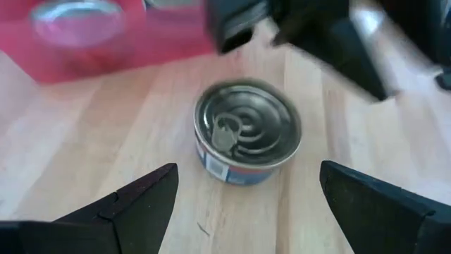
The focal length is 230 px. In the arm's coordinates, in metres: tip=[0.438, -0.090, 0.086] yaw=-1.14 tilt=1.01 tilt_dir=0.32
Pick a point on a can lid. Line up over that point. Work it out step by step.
Can lid: pixel (242, 102)
Going straight down, the gripper lands at: (221, 219)
Error right in the image ≈ 0.007 m
Error up in the image ≈ 0.074 m
Image right, in the arm's axes = (cos(yaw), sin(yaw)) = (cos(-1.14), sin(-1.14)) = (0.418, -0.909)
Image up, in the arm's axes = (-sin(yaw), cos(yaw)) = (0.909, 0.418)
Move = error right * image right + error up * image up = 0.007 * (0.418, -0.909) + 0.074 * (0.909, 0.418) = (0.070, 0.025) m
Goal = tip + move = (0.438, -0.090) + (0.070, 0.025) = (0.508, -0.065) m
Distance to move = sqrt(0.070^2 + 0.025^2) = 0.074 m
Lined up before moving (within 0.02 m)? 0.074 >= 0.02, so no
